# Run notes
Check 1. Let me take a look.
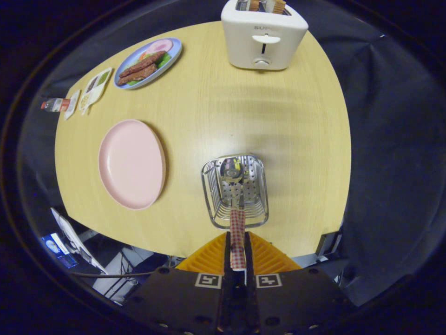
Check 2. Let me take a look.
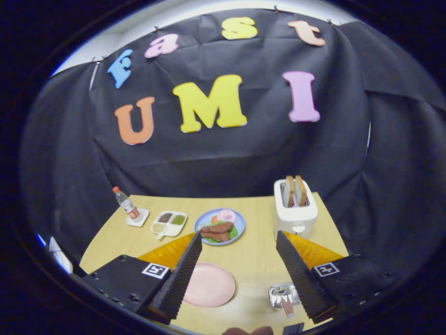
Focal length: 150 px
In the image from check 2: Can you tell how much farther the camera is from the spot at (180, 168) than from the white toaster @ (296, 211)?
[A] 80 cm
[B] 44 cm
B
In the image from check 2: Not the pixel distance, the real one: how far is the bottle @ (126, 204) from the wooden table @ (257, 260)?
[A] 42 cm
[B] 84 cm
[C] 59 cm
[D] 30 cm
C
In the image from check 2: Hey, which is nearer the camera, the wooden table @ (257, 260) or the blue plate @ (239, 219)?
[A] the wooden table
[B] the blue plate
A
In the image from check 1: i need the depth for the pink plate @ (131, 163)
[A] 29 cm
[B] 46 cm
A
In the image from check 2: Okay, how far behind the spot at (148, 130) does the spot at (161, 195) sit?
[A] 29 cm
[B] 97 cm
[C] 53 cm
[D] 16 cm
D
